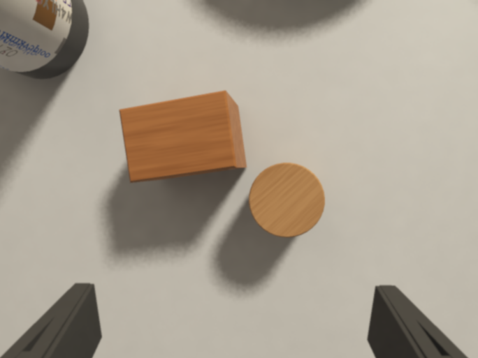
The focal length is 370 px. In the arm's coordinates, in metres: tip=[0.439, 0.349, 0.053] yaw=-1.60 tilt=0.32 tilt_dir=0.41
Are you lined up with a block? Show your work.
Block: pixel (183, 137)
Where the gripper would land: (256, 249)
Error right in the picture: about -0.024 m
Error up in the picture: about 0.049 m
Picture right, in the arm's axes = (cos(yaw), sin(yaw)) = (cos(-1.60), sin(-1.60)) = (-0.029, -1.000)
Picture up, in the arm's axes = (-sin(yaw), cos(yaw)) = (1.000, -0.029)
Move = error right * picture right + error up * picture up = -0.024 * (-0.029, -1.000) + 0.049 * (1.000, -0.029) = (0.050, 0.023) m
New position = tip + move = (0.439, 0.349) + (0.050, 0.023) = (0.489, 0.372) m
Length of the move = sqrt(0.050^2 + 0.023^2) = 0.055 m
Lined up (within 0.02 m)? 0.055 >= 0.02, so no
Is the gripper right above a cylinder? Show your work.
Cylinder: pixel (286, 199)
Where the gripper would land: (256, 249)
Error right in the picture: about 0.014 m
Error up in the picture: about 0.026 m
Picture right, in the arm's axes = (cos(yaw), sin(yaw)) = (cos(-1.60), sin(-1.60)) = (-0.029, -1.000)
Picture up, in the arm's axes = (-sin(yaw), cos(yaw)) = (1.000, -0.029)
Move = error right * picture right + error up * picture up = 0.014 * (-0.029, -1.000) + 0.026 * (1.000, -0.029) = (0.026, -0.015) m
New position = tip + move = (0.439, 0.349) + (0.026, -0.015) = (0.465, 0.334) m
Length of the move = sqrt(0.026^2 + (-0.015)^2) = 0.030 m
Lined up (within 0.02 m)? 0.030 >= 0.02, so no
